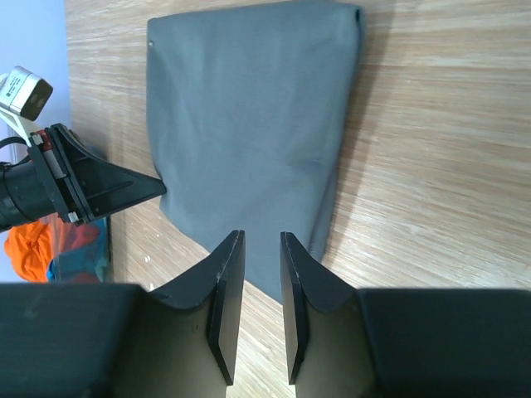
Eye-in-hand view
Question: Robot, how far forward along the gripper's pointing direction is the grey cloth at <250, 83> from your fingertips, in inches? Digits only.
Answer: 5.4

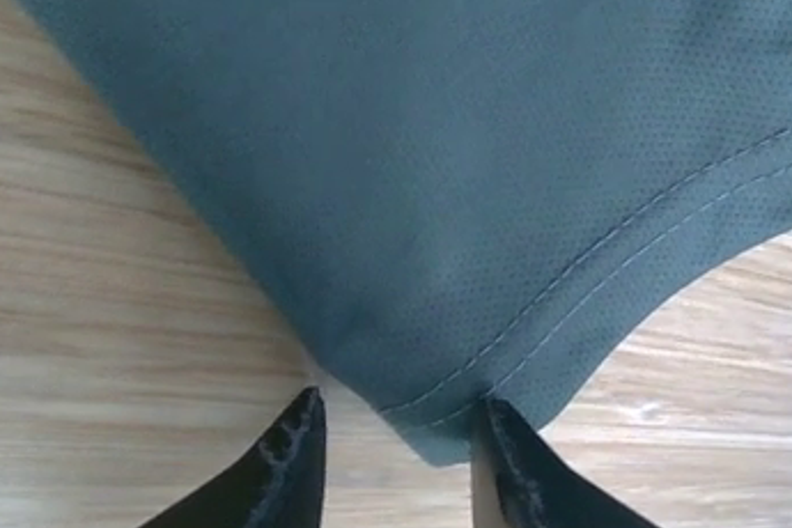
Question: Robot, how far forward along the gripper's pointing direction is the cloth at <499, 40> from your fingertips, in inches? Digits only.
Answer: 1.2

